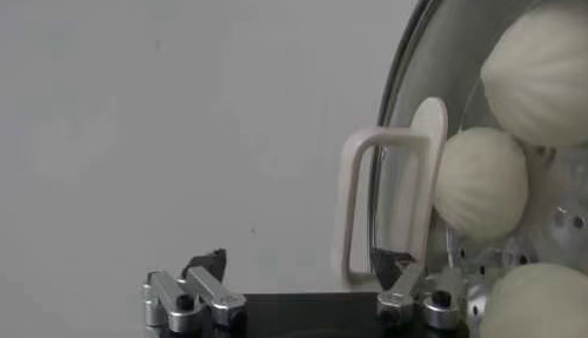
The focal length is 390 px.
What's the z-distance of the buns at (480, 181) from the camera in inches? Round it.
11in

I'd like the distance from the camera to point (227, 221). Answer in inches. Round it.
20in

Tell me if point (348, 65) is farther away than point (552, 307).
yes

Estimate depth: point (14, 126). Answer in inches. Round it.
18in

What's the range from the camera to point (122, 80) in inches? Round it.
18in

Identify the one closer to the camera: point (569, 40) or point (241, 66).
point (569, 40)

